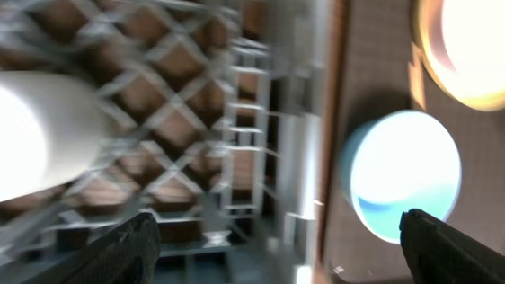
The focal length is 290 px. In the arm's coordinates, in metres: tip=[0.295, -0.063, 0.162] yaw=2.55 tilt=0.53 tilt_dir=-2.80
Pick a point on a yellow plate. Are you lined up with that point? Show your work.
Yellow plate: pixel (479, 9)
Spot straight below the gripper: (211, 154)
Error right in the image: about 0.292 m
Error up in the image: about 0.155 m
Image right, in the arm's axes = (cos(yaw), sin(yaw)) = (cos(2.55), sin(2.55)) = (-0.830, 0.558)
Image up, in the arm's axes = (-sin(yaw), cos(yaw)) = (-0.558, -0.830)
Move = error right * image right + error up * image up = 0.292 * (-0.830, 0.558) + 0.155 * (-0.558, -0.830) = (-0.329, 0.034) m
Target = tip + move = (0.295, -0.063) + (-0.329, 0.034) = (-0.034, -0.029) m
Length of the move = sqrt((-0.329)^2 + 0.034^2) = 0.331 m
Lined up (within 0.02 m)? 0.331 >= 0.02, so no
